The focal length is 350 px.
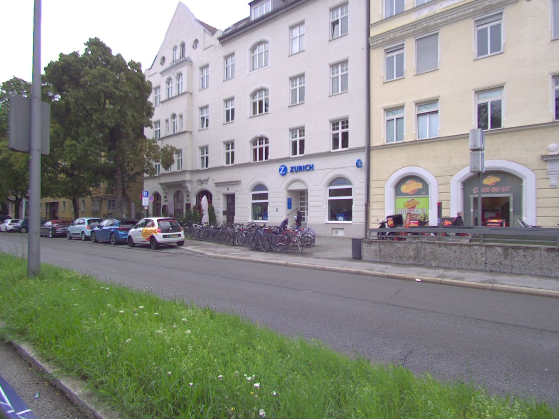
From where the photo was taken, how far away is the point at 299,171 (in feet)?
77.5

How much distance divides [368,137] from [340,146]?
2140 millimetres

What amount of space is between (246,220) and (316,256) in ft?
45.3

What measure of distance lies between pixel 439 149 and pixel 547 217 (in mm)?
5451

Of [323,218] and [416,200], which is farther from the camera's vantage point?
[323,218]

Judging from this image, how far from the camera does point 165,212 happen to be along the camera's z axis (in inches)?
1341

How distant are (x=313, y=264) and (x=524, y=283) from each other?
18.4ft

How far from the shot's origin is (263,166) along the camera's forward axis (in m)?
25.9

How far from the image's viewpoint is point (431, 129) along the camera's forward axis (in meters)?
18.7

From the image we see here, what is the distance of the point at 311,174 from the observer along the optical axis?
23097 millimetres

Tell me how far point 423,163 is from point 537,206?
17.1 feet

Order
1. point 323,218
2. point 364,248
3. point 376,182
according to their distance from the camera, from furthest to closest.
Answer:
point 323,218
point 376,182
point 364,248

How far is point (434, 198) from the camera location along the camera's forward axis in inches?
714

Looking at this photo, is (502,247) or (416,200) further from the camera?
(416,200)

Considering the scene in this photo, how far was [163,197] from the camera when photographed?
34.6 m

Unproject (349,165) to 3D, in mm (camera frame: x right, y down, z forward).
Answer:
(4230, -2607, 21321)

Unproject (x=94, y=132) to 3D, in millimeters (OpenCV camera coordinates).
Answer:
(-12569, -5063, 23364)

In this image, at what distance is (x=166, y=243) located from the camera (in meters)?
17.1

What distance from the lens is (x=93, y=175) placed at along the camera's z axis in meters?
28.7

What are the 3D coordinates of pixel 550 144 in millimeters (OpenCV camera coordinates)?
(11603, -2731, 15166)

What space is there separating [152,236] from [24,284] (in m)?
11.5

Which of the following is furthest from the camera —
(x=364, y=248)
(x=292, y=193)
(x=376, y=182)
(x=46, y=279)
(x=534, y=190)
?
(x=292, y=193)

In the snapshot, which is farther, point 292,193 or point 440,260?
point 292,193
